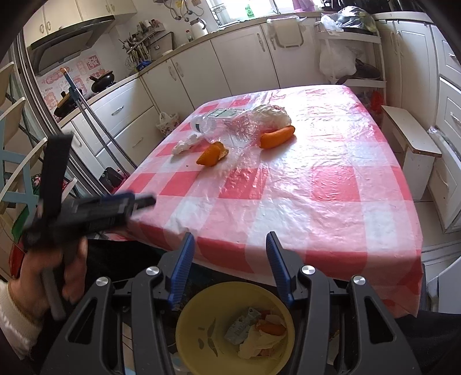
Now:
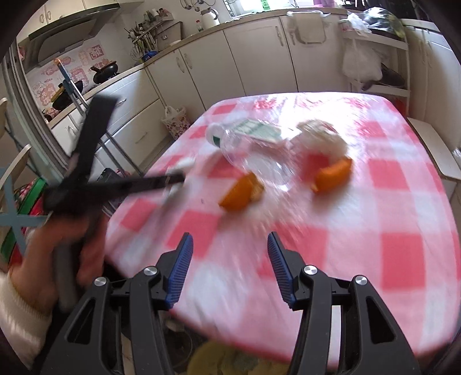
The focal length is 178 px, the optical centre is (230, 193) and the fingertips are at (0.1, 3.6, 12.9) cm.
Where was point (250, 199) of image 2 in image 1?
[218, 159]
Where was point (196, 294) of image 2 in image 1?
[177, 215]
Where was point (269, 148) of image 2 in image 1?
[229, 124]
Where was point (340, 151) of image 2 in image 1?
[284, 122]
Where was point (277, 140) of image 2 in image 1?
[233, 117]
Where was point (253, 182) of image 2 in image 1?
[220, 148]
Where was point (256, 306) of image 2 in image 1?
[216, 214]
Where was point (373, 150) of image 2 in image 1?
[319, 121]
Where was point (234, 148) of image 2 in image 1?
[207, 127]
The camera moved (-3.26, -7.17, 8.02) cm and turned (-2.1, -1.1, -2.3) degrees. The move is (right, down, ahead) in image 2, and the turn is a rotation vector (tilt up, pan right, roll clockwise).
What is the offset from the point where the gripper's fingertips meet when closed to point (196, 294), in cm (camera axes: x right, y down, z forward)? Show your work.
Same point in image 1: (177, 215)
Lens distortion: too large to triangulate
Depth ≈ 13.7 cm
Right of the camera ≈ -3.1 cm
Down from the camera ≈ 8.9 cm
From the fingertips = (right, down, depth) - fingertips = (-3.1, 8.9, 13.7) - (0.1, 3.6, 12.9) = (-3.2, 5.3, 0.8) cm
If I closed now, would that point be between the fingertips? no
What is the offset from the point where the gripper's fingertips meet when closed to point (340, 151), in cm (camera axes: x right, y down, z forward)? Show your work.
Same point in image 1: (284, 122)
Lens distortion: too large to triangulate
Depth ≈ 17.5 cm
Right of the camera ≈ 13.0 cm
Down from the camera ≈ -5.0 cm
From the fingertips = (right, down, depth) - fingertips = (13.0, -5.0, 17.5) - (0.1, 3.6, 12.9) = (12.9, -8.6, 4.6) cm
If I closed now, would that point be between the fingertips? no
